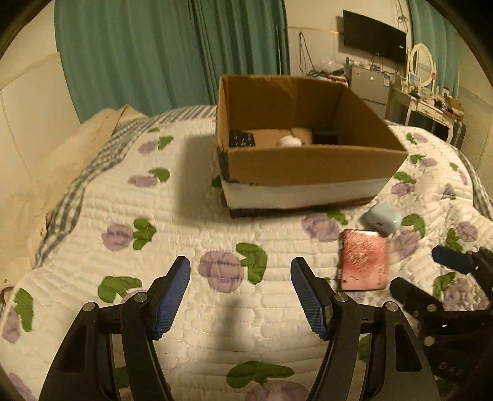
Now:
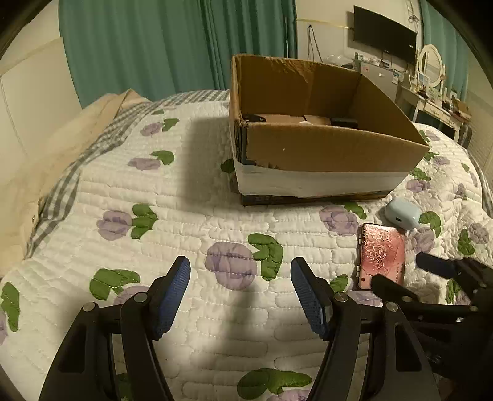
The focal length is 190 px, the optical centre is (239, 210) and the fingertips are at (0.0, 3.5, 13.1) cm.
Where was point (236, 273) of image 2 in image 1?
[226, 278]
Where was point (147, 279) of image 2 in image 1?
[148, 284]
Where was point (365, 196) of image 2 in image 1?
[349, 203]
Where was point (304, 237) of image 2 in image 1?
[286, 244]
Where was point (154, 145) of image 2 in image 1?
[151, 163]
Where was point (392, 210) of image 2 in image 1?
[373, 216]
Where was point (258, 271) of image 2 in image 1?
[245, 276]
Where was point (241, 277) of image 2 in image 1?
[230, 281]
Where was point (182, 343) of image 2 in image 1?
[179, 339]
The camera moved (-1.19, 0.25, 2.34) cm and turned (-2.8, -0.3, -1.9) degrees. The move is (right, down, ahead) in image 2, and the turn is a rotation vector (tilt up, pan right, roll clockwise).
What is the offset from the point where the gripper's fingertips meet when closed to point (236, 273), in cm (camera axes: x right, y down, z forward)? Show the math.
In image 1: (226, 278)
Lens distortion: too large to triangulate
Depth ≈ 16.2 cm
Right of the camera ≈ -0.3 cm
Down from the camera ≈ 5.6 cm
Offset = (right, down, depth) - fingertips = (-0.3, 5.6, 16.2) - (0.0, 3.5, 13.1) = (-0.3, 2.1, 3.1) cm
Between the fingers? no
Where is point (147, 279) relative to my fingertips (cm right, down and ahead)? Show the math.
In image 1: (148, 284)
Lens distortion: too large to triangulate
Depth ≈ 14.2 cm
Right of the camera ≈ -8.0 cm
Down from the camera ≈ 5.9 cm
Offset = (right, down, depth) - fingertips = (-8.0, 5.9, 14.2) - (0.0, 3.5, 13.1) = (-8.0, 2.4, 1.1) cm
Between the fingers? no
